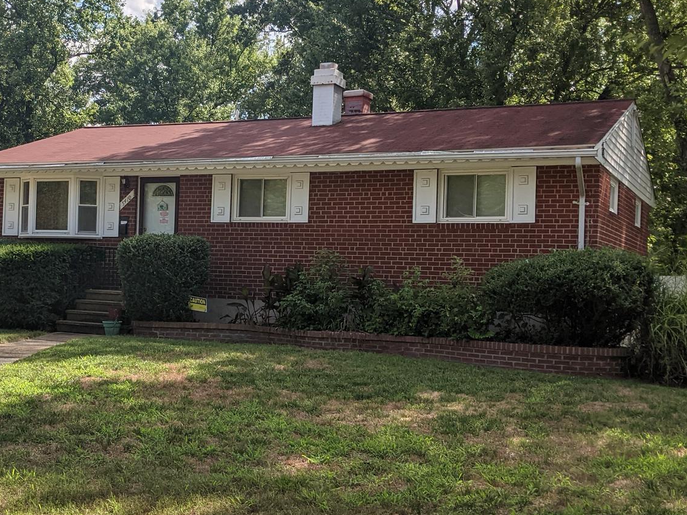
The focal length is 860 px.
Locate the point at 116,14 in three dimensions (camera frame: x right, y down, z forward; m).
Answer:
(-10.74, -11.53, 39.76)

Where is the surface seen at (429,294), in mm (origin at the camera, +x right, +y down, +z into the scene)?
(1328, 580, 13889)

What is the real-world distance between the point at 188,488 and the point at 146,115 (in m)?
33.7

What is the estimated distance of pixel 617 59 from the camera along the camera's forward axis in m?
25.3

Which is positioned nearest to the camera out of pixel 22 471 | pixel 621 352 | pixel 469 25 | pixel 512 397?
pixel 22 471

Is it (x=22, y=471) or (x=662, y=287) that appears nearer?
(x=22, y=471)

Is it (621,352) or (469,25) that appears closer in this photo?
(621,352)

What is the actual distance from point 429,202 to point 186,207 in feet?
16.5

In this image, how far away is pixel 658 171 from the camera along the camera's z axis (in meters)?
24.7

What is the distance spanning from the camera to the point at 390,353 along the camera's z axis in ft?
43.8

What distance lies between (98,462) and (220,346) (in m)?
6.61

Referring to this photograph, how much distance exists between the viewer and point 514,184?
15.2 m

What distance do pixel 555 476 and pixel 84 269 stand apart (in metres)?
12.5

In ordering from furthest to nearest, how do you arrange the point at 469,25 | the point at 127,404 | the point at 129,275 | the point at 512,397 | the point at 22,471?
the point at 469,25 > the point at 129,275 > the point at 512,397 > the point at 127,404 > the point at 22,471

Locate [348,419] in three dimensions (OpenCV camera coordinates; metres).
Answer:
(0.04, 1.57, 8.48)

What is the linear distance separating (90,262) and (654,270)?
10579mm

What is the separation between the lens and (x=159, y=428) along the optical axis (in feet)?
24.7

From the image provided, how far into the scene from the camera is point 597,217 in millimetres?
15141

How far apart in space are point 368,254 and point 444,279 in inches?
59.9

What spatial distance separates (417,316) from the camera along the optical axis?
13.6m

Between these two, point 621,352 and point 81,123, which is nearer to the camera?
point 621,352

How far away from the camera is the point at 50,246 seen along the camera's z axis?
645 inches

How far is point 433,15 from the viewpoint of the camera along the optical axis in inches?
1117
